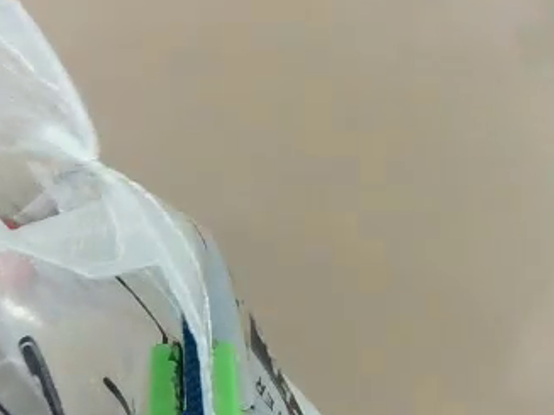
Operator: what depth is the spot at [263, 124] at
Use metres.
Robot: 0.410
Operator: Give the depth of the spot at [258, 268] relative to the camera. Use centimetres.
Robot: 38.6
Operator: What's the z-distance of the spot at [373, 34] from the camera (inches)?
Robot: 18.7
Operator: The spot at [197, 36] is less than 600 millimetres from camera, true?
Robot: Yes.
